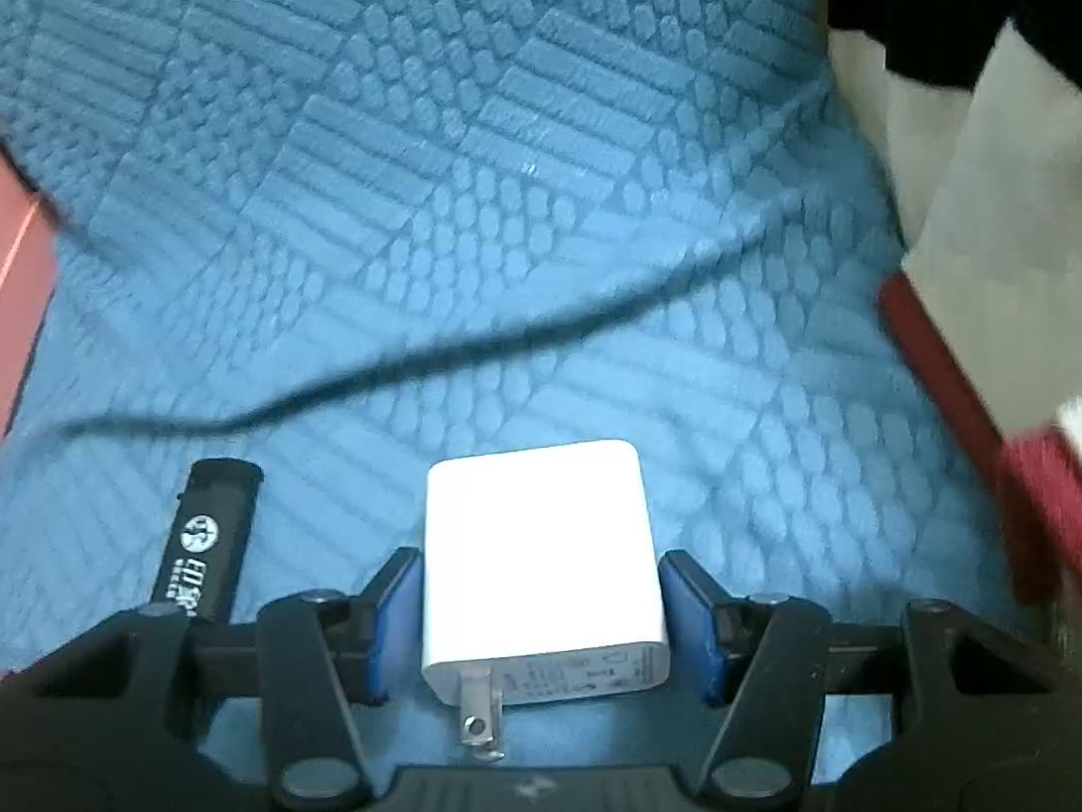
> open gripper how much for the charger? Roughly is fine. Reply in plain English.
Just about 4cm.
